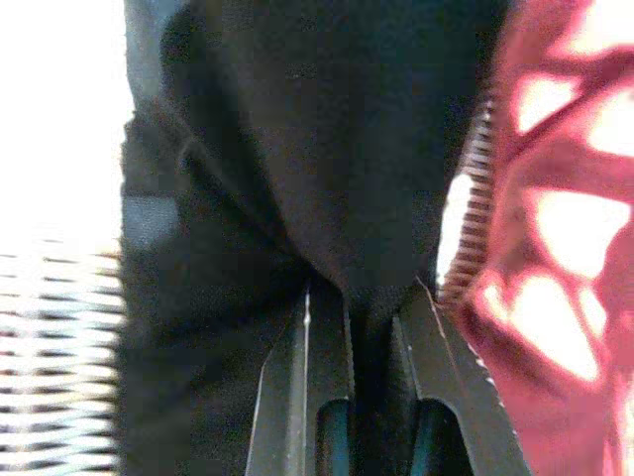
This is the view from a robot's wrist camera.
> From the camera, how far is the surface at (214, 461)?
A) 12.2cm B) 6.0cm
A
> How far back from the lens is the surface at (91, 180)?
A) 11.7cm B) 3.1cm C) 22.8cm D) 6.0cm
A
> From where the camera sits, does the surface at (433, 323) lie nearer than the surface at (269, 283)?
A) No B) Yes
B
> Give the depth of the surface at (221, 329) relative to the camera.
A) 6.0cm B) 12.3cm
B
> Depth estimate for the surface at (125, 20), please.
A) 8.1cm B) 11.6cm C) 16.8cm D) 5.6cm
B
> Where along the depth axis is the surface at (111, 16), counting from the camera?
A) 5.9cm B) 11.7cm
B
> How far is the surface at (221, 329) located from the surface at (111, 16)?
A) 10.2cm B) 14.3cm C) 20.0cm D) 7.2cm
A
